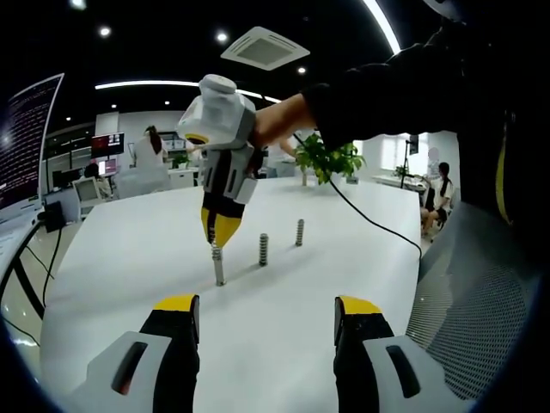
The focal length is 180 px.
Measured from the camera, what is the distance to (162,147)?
6.661 feet

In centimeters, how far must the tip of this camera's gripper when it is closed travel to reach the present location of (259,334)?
10.0

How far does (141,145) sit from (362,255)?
8.262ft

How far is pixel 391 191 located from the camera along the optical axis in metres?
1.30

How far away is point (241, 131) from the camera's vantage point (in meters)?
0.18

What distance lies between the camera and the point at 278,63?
7.014 ft

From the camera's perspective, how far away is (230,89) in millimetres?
146

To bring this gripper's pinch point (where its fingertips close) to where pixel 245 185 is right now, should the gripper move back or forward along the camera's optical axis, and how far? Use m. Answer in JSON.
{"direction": "forward", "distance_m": 0.085}

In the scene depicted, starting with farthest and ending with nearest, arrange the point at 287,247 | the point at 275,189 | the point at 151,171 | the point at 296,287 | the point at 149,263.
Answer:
the point at 151,171 → the point at 275,189 → the point at 287,247 → the point at 149,263 → the point at 296,287

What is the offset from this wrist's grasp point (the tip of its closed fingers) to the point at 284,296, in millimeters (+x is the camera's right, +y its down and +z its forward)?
(17, 58, 125)

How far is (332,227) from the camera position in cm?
50.0

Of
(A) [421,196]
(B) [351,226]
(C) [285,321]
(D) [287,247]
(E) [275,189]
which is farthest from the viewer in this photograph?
(A) [421,196]

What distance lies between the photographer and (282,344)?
0.16 metres

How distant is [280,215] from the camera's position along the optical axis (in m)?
0.59

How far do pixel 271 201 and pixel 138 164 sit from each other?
6.929 ft

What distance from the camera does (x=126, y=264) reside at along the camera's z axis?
0.27 metres

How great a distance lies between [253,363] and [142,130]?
6.08 m

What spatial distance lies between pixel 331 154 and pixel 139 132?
5.69 m

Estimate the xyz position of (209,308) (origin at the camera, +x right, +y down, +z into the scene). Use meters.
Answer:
(-0.081, 0.124, 0.208)

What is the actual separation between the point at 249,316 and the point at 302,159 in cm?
92.0

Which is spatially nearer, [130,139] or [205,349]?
[205,349]

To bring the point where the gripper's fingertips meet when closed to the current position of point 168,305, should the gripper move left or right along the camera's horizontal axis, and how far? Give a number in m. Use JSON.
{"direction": "left", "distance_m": 0.062}

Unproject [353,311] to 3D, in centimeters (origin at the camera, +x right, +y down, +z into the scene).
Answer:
(4.7, 5.4, 8.4)

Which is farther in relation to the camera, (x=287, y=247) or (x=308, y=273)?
(x=287, y=247)

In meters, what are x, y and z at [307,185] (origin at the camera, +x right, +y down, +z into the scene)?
(0.258, -0.204, 1.254)

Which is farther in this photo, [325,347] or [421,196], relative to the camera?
[421,196]

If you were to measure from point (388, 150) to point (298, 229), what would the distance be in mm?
5304
